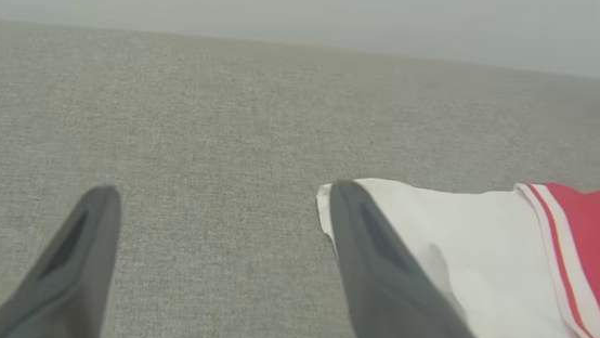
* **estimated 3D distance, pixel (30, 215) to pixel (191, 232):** 3.0 inches.
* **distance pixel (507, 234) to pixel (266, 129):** 5.8 inches.
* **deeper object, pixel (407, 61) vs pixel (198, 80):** Pixel (407, 61).
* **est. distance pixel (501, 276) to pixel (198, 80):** 8.9 inches.
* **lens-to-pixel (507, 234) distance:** 11.3 inches.
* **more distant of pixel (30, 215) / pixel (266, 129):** Pixel (266, 129).
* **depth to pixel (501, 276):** 10.4 inches.
